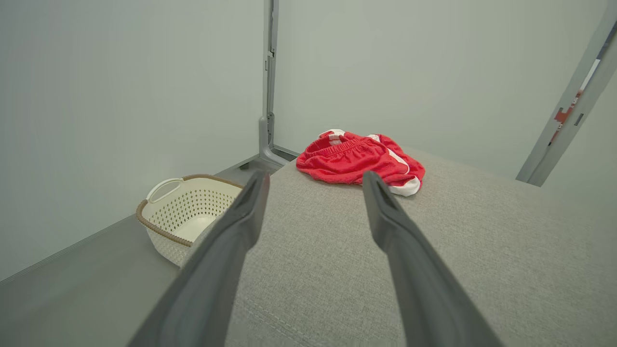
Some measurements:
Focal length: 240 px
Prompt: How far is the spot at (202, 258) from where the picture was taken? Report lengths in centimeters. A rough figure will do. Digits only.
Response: 7

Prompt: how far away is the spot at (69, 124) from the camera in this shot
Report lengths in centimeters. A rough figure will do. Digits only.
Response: 46

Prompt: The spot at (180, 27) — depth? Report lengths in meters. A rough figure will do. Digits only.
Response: 0.59

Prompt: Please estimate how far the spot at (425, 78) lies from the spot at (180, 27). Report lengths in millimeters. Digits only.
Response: 729

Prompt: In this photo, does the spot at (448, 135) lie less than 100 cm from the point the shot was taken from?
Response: Yes.

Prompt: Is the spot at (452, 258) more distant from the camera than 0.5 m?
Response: No.

